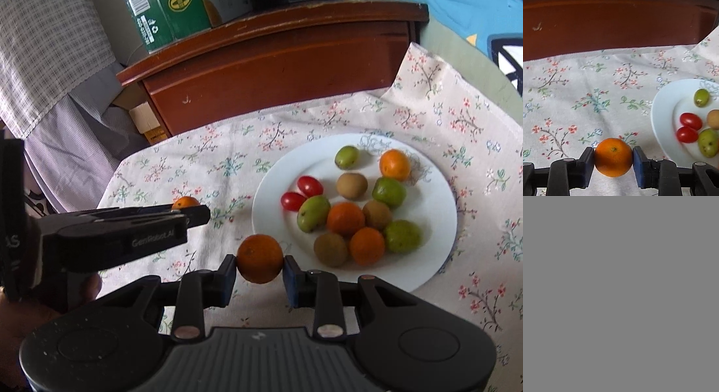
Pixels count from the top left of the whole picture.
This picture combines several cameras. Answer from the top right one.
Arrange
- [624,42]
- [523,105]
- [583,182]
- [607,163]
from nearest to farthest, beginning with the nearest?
[583,182] → [607,163] → [523,105] → [624,42]

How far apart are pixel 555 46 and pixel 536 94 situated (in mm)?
90

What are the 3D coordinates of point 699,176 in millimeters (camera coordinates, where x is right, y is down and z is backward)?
(37, 36, -80)

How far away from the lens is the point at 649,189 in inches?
7.05

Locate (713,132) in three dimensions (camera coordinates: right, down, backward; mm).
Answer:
(109, 39, -206)

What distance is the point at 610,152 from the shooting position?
0.139 metres

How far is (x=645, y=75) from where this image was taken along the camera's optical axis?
0.311 meters

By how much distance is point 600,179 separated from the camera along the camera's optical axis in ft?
0.592

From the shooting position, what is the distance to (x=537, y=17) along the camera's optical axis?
0.829 feet

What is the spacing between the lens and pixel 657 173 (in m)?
0.103

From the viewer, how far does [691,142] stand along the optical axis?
0.713 ft

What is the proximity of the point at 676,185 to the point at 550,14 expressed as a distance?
0.276 meters

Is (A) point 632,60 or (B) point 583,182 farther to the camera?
(A) point 632,60

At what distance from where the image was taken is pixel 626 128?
0.775 feet

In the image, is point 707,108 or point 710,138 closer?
point 710,138

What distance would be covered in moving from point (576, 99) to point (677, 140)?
14.1 cm

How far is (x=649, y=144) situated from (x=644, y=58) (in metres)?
0.190

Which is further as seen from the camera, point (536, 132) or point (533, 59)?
point (533, 59)

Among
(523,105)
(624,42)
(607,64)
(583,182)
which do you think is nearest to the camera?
(583,182)

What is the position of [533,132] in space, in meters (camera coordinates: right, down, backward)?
(-0.103, 0.041, -0.211)

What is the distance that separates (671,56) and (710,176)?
1.062 ft

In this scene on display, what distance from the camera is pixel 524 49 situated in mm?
278
